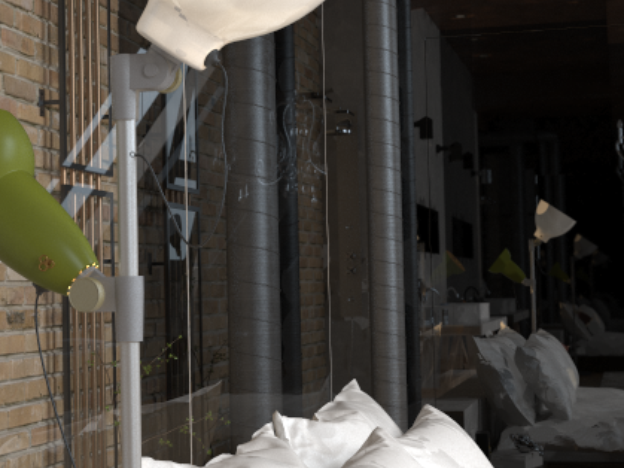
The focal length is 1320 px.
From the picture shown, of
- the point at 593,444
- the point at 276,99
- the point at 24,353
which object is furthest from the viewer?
the point at 593,444

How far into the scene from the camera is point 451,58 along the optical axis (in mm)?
5045

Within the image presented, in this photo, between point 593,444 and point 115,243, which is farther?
point 593,444

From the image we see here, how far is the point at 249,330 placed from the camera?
3.29 m

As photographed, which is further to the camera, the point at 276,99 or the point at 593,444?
the point at 593,444

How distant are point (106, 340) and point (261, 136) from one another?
3.94 feet

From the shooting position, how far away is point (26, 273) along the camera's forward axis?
1.52 m

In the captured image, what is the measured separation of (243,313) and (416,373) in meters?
1.91

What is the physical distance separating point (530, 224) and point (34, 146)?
312 cm

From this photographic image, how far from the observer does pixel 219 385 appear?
303cm

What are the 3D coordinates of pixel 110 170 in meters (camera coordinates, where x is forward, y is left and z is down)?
(2.42, 0.37, -0.12)

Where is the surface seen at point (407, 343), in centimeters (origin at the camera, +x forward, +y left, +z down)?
(505, -36, 42)

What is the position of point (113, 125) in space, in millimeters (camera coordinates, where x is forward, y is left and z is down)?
(2441, 367, -200)

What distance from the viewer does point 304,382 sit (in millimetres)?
3841

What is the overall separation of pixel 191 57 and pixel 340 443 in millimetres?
1531

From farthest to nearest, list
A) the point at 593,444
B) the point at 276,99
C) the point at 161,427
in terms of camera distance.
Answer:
the point at 593,444
the point at 276,99
the point at 161,427

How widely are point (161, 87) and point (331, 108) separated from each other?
3658mm

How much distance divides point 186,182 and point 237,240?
0.40 meters

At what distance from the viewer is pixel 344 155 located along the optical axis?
5.13 metres

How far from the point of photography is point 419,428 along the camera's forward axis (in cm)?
305

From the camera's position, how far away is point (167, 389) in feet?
8.81

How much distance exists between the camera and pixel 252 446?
2.54 m

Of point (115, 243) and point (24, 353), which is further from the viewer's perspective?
point (115, 243)
